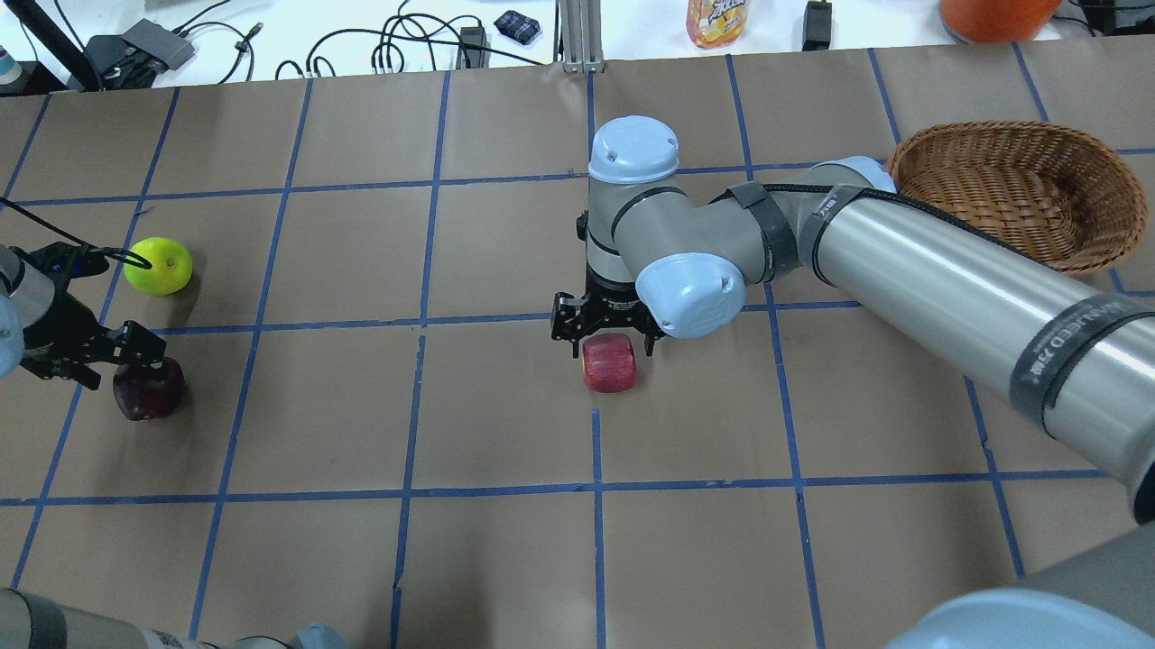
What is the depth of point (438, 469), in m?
0.804
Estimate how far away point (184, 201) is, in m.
1.003
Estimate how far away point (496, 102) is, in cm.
105.2
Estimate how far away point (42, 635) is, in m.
0.323
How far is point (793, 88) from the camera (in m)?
1.032
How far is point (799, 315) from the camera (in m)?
0.867
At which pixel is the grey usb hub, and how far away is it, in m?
(164, 45), 1.227 m
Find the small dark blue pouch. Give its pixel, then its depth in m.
(522, 29), 1.203 m
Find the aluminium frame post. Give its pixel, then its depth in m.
(579, 21), 0.973 m
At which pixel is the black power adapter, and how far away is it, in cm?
(817, 16), 117.6 cm
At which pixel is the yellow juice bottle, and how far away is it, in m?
(710, 23), 1.143 m
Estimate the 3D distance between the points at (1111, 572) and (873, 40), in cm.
119.7
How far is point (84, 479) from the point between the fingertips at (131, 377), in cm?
15.6
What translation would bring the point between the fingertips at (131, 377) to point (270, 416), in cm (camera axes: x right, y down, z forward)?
16.2, 5.6, 3.4
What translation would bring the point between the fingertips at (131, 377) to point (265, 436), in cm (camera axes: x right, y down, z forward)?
16.1, 8.1, 2.4
